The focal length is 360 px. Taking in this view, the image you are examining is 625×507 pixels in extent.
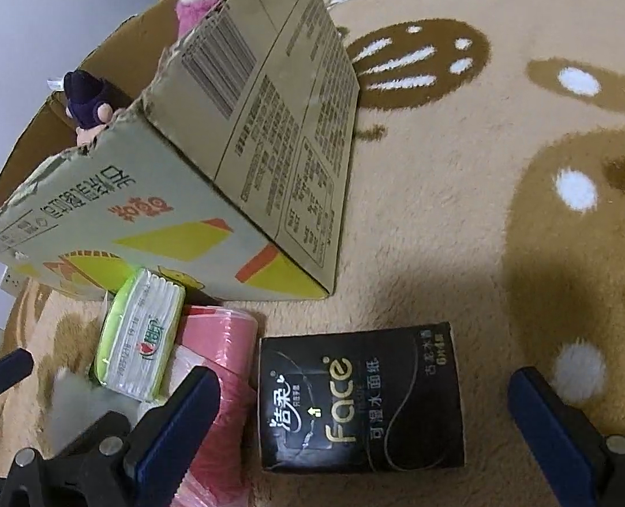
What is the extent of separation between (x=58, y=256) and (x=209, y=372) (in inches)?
4.25

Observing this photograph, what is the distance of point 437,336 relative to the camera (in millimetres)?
101

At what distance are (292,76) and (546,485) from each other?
0.553ft

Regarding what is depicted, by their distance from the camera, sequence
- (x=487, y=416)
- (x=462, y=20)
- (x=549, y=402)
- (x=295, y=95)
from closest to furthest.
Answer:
(x=549, y=402) < (x=487, y=416) < (x=295, y=95) < (x=462, y=20)

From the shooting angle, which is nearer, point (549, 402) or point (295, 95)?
point (549, 402)

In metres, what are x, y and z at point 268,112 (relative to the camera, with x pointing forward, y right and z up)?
(0.107, -0.015, 0.045)

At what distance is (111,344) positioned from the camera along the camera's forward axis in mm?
124

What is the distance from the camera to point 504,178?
0.445 ft

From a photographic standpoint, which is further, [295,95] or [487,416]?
[295,95]

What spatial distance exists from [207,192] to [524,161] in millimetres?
132

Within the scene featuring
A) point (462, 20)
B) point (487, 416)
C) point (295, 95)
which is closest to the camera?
point (487, 416)

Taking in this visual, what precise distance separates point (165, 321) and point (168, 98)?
99mm

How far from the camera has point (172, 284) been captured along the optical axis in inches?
5.77

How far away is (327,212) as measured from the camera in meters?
0.146

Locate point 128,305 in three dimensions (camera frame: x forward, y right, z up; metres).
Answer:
(0.132, -0.076, -0.020)

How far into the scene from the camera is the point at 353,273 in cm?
14.6

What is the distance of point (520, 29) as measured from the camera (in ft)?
0.596

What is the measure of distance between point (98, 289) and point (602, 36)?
1.227 ft

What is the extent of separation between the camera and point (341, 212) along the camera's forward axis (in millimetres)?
165

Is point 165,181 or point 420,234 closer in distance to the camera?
point 165,181

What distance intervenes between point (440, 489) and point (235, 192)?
4.37 inches

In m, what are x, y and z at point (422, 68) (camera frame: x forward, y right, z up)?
(0.194, 0.065, 0.117)

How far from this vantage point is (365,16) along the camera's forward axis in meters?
0.257
